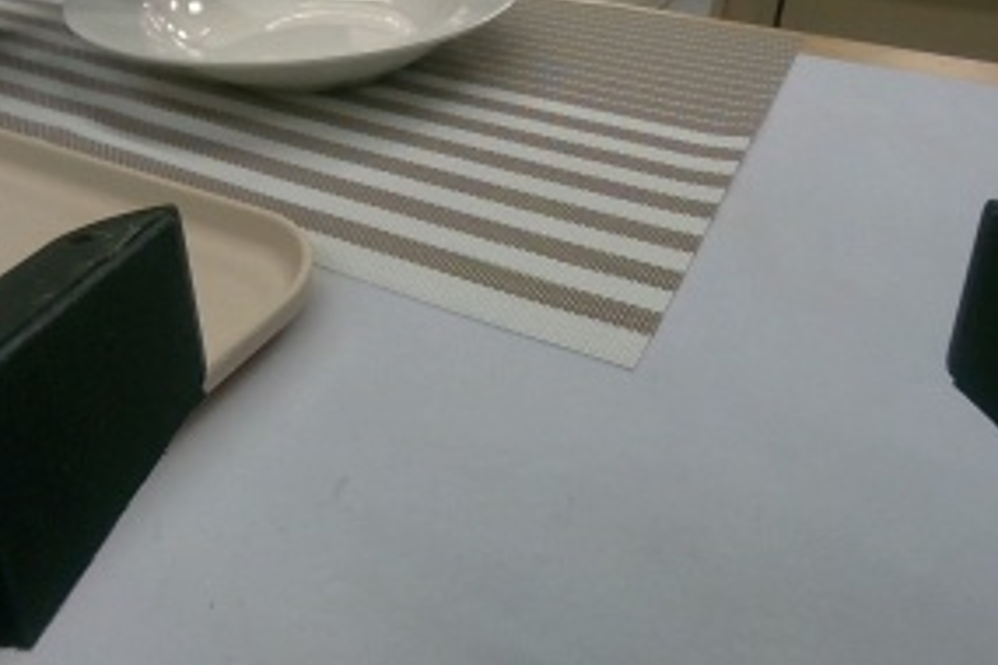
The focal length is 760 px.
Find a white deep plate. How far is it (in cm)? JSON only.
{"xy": [302, 8], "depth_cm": 42.5}
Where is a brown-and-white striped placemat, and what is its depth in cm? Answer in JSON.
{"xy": [499, 183], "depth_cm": 28.6}
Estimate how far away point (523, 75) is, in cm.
37.6
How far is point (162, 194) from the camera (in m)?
0.26
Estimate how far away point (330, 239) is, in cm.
25.4
